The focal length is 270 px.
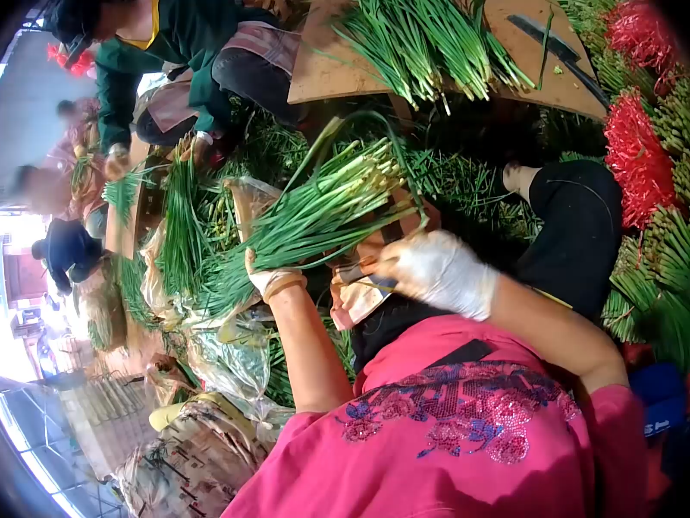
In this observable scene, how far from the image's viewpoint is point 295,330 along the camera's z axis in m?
0.37

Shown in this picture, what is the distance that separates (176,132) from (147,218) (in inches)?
39.31

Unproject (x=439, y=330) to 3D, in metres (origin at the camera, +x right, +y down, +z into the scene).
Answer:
(0.125, 0.095, 0.327)

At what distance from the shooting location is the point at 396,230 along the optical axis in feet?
1.32

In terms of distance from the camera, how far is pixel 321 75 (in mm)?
459

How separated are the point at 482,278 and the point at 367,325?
20.7 centimetres

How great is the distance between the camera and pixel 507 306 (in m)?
0.27

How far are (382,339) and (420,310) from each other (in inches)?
3.08

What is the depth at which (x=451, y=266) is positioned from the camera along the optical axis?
28.6cm

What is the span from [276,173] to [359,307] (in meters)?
0.75

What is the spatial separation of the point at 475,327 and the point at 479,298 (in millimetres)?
61

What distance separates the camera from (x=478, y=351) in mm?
257

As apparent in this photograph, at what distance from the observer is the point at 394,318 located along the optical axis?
406 mm

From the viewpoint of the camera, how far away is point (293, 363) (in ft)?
1.19

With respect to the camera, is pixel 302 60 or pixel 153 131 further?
pixel 153 131

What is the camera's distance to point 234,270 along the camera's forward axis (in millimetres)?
513

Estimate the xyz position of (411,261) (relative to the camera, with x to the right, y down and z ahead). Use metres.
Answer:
(0.078, 0.003, 0.304)

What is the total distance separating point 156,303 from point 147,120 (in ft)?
2.06

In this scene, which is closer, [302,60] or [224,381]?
[302,60]

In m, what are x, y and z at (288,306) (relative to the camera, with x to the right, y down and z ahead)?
(-0.084, 0.071, 0.383)
